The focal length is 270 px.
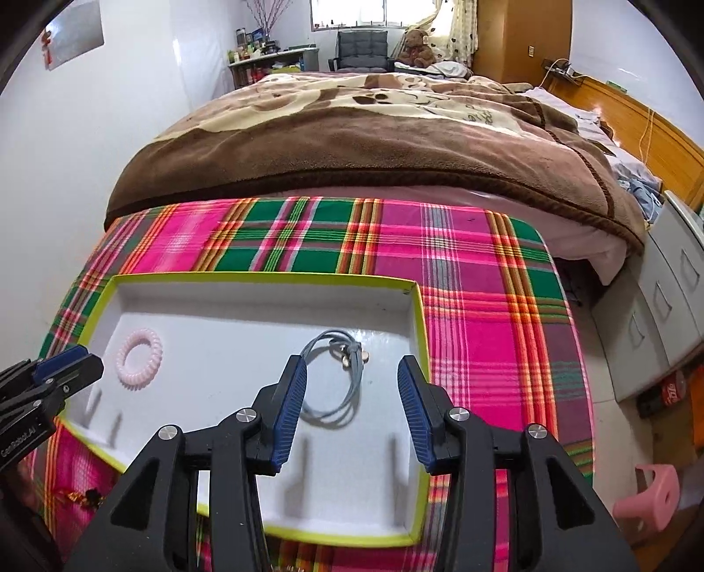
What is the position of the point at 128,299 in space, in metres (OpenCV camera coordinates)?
(-0.221, 0.004, 0.204)

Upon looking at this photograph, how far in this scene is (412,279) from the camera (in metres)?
0.210

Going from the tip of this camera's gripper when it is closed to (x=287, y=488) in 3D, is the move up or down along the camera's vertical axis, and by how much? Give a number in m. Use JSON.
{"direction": "down", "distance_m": 0.074}

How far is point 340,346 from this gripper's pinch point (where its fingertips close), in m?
0.049

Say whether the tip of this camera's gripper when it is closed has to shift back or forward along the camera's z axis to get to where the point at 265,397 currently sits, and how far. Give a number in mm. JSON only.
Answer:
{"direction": "back", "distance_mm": 40}

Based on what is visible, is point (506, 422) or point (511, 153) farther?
point (511, 153)

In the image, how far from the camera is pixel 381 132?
21.52 inches

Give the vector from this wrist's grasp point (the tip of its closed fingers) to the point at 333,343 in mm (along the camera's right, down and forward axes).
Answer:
(-12, -5, 49)

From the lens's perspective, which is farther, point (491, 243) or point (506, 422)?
point (491, 243)

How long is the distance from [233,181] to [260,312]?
0.482 m

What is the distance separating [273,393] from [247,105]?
0.953 m

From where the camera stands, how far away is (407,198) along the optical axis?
1.688ft

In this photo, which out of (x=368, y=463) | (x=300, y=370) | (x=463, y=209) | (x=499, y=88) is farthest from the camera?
(x=499, y=88)

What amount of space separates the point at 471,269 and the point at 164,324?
26.8cm

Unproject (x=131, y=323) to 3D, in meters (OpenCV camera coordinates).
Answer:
(-0.208, 0.027, 0.195)

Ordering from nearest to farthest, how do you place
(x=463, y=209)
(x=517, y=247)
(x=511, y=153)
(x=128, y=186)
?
(x=517, y=247) < (x=463, y=209) < (x=511, y=153) < (x=128, y=186)

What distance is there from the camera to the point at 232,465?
5.5 centimetres

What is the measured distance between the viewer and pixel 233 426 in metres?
0.070

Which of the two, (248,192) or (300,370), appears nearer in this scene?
(300,370)

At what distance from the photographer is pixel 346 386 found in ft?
0.529

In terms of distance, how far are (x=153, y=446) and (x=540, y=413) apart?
209mm

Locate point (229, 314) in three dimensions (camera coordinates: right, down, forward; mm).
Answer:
(-93, 15, 194)

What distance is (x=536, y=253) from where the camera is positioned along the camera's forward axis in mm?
224

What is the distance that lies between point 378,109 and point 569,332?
2.444ft

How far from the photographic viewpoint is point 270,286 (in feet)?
0.599

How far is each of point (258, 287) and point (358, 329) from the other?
7.6cm

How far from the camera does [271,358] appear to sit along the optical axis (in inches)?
6.84
